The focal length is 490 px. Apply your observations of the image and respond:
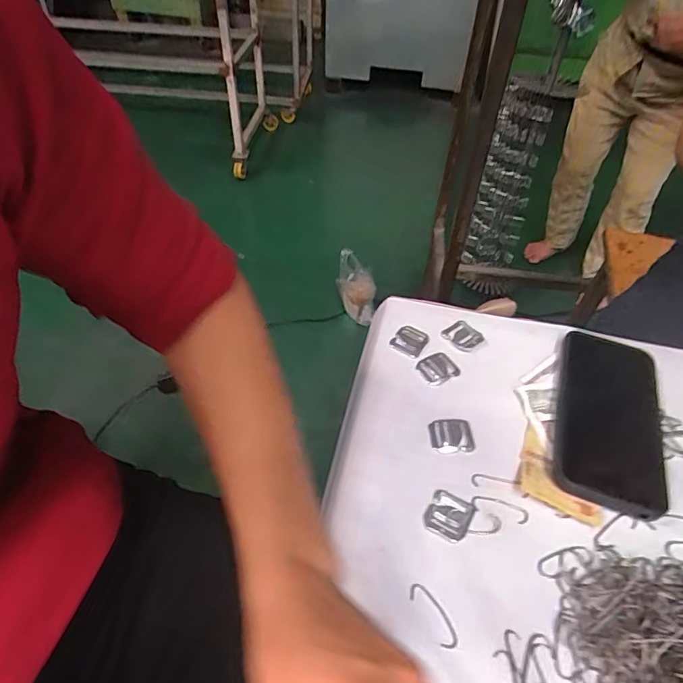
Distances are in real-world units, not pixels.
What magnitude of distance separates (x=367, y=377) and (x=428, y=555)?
0.528ft

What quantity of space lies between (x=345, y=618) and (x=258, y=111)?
2.683 metres

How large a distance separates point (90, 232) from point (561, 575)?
1.163 feet

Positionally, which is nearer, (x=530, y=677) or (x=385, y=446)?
(x=530, y=677)

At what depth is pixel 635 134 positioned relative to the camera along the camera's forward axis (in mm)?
1797

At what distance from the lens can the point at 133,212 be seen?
0.823 feet

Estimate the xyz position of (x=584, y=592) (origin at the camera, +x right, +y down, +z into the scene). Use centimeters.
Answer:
(15.7, 16.3, 32.0)

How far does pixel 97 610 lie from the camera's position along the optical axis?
0.394m

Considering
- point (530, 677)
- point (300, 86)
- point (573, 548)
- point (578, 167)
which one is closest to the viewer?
point (530, 677)

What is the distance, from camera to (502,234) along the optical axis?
160.1 cm

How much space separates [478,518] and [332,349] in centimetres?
114.8

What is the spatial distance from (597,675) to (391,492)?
16.2 cm

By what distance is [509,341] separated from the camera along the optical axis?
0.476m

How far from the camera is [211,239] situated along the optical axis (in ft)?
1.040

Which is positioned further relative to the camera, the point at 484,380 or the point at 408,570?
the point at 484,380

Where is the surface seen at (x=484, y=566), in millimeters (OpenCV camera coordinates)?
(97, 153, 335)

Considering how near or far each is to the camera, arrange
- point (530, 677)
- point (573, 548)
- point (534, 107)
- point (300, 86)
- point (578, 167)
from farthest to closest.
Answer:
point (300, 86)
point (578, 167)
point (534, 107)
point (573, 548)
point (530, 677)

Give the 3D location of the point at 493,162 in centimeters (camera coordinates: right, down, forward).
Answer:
(47.4, -56.1, 154.4)

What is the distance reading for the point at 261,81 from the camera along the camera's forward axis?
240.1cm

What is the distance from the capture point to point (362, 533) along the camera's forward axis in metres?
0.343

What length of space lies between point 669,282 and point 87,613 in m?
0.784

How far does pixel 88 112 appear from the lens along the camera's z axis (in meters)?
0.210
